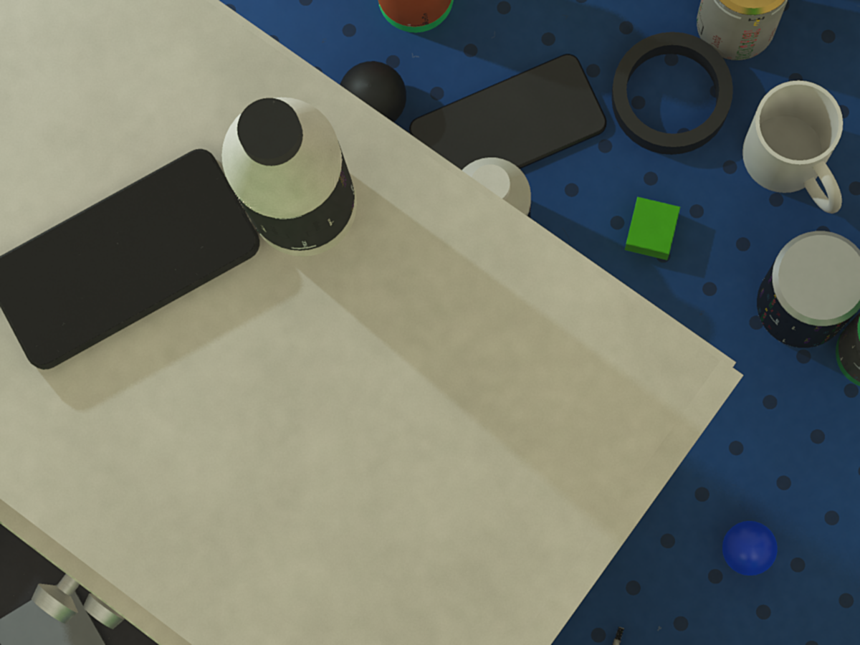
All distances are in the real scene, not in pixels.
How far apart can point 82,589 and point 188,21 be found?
51.1 centimetres

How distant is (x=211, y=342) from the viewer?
105.9 centimetres

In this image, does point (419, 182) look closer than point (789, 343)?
Yes

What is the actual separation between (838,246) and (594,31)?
0.978 feet

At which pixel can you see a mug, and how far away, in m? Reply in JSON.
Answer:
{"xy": [795, 135], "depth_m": 1.614}

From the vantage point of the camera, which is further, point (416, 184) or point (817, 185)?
point (817, 185)

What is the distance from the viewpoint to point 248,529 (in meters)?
1.040

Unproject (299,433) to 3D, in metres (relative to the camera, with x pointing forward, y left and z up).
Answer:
(1.048, 0.070, -0.060)

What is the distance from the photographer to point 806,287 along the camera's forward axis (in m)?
1.484

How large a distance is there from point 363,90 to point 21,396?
0.598 meters

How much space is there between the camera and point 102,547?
3.417ft

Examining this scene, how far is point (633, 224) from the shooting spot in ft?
5.203

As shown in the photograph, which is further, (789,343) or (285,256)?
(789,343)

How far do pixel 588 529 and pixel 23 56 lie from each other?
1.345ft

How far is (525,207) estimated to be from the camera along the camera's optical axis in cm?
152.2

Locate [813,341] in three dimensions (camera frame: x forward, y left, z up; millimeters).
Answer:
(1551, -305, -15)

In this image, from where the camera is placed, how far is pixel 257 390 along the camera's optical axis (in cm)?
105.3

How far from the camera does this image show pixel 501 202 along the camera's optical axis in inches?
41.93
